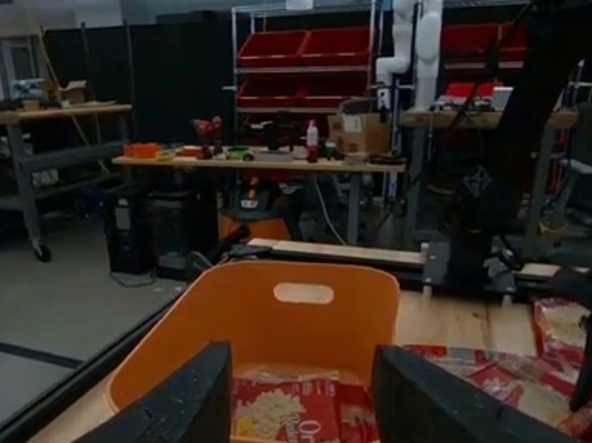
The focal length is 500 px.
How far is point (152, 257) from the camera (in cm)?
307.6
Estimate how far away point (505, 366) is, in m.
0.512
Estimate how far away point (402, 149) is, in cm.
260.1
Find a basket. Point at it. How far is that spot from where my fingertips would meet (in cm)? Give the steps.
Where the fingertips would meet: pixel (310, 368), depth ≈ 11.0 cm
Basket: pixel (339, 46), depth ≈ 335.6 cm
Forward = object depth − fingertip depth = 335.6 − 11.0 = 324.6 cm
Right of the fingertips ≈ 49.4 cm
Down from the fingertips ≈ -160.6 cm
Straight-line distance = √(forward² + right² + down²) = √(324.6² + 49.4² + (-160.6)²) = 365.5 cm
